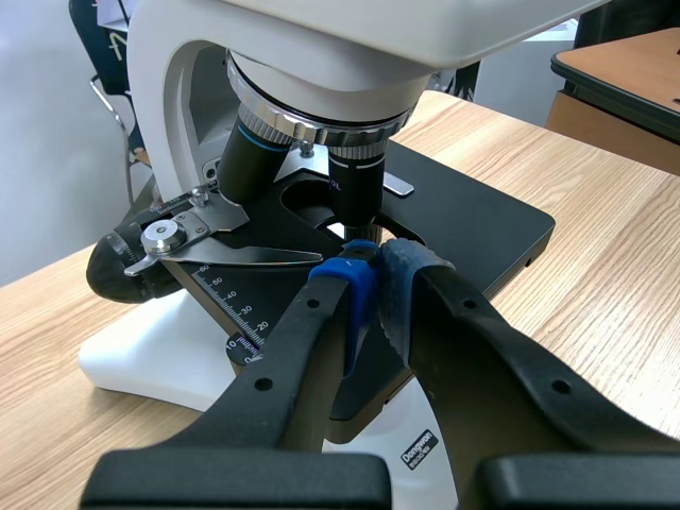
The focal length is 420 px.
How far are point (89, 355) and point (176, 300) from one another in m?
0.07

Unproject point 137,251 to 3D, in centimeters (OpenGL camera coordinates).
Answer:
(-11.8, 0.6, -23.8)

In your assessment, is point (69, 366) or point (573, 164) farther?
point (573, 164)

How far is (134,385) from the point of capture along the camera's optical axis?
30.1cm

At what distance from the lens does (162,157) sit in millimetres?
217

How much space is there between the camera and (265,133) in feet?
0.46

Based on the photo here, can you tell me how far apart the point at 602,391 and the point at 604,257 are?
16.4 cm

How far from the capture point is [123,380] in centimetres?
30.2

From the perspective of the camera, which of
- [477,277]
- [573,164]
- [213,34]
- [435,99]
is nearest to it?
[213,34]

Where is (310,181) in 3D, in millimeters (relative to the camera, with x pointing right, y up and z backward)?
(-17, 41, -212)

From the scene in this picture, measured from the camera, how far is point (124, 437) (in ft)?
1.00

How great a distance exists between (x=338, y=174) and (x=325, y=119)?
0.113ft

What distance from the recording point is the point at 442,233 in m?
0.18

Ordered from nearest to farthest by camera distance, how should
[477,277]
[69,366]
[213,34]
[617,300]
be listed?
[213,34] < [477,277] < [69,366] < [617,300]

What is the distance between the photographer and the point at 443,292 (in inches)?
3.86

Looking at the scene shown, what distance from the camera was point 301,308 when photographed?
9.3 cm

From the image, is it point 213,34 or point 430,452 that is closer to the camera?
point 213,34

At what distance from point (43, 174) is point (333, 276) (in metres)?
1.34

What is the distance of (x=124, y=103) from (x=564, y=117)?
109.9cm

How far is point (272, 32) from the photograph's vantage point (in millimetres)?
109

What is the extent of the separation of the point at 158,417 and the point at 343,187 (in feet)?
0.83

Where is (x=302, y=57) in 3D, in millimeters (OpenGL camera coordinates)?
(-11, 52, -106)

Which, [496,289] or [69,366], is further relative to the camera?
[69,366]
